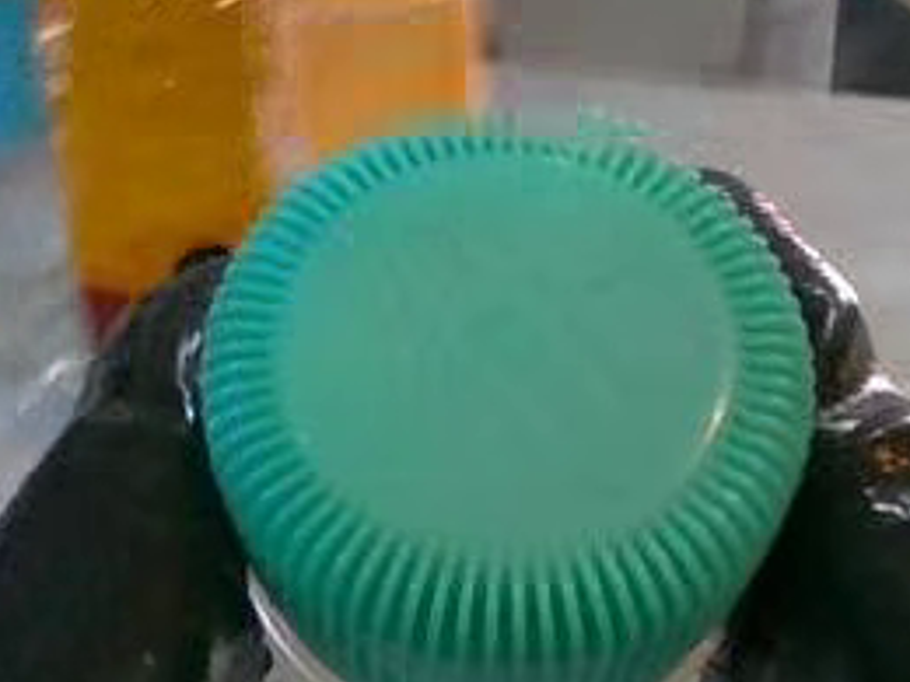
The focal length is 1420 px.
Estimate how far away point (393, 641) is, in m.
0.068
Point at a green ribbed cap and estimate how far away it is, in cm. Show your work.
Pixel: (505, 417)
Edge pixels: (204, 431), (810, 431)
Span in the image = 810 - 204 = 606 px
Real span ≈ 3.1 cm
Distance = focal length * real span / span in the image = 1420 * 3.1 / 606 = 7.3 cm
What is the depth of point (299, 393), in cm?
7.3
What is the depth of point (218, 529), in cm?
7.2
